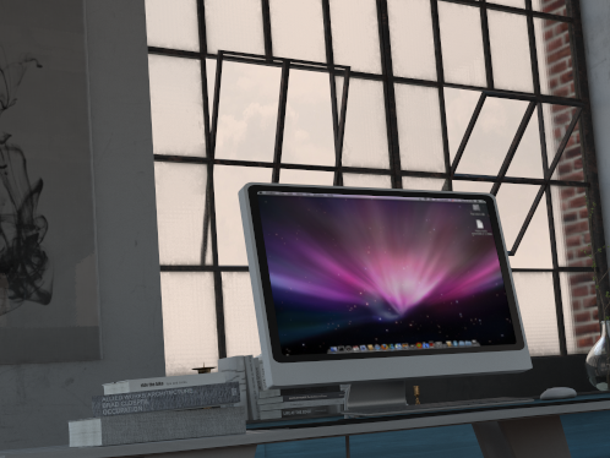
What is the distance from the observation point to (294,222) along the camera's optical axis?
2.52 metres

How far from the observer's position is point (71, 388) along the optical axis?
382 centimetres

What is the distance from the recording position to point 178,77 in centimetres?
459

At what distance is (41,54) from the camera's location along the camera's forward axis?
398 cm

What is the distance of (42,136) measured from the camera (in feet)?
12.9

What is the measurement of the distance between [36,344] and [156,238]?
1.93 feet

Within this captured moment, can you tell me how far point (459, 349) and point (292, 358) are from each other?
449 millimetres

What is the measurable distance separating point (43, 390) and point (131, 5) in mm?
1465

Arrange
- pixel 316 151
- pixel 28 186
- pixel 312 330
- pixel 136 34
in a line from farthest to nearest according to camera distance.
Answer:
pixel 316 151 → pixel 136 34 → pixel 28 186 → pixel 312 330

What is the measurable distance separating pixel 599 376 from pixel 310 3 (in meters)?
2.14

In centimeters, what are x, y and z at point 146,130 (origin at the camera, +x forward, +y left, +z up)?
(413, 58, 36)

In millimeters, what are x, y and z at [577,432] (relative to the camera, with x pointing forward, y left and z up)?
(4538, -1166, -875)

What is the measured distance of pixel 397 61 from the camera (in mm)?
5145

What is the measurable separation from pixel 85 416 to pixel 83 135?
39.2 inches

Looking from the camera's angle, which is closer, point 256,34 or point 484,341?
point 484,341

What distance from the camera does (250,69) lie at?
15.1 feet

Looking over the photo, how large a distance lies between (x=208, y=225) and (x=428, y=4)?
1.65m

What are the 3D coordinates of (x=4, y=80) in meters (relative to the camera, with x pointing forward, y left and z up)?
(3.90, 1.03, 0.51)

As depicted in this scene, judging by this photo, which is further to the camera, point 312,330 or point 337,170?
point 337,170

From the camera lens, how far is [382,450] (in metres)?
3.86

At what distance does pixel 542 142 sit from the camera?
208 inches

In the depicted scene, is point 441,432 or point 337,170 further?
point 337,170

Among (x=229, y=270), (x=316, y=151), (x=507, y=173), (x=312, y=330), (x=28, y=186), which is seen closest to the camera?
(x=312, y=330)
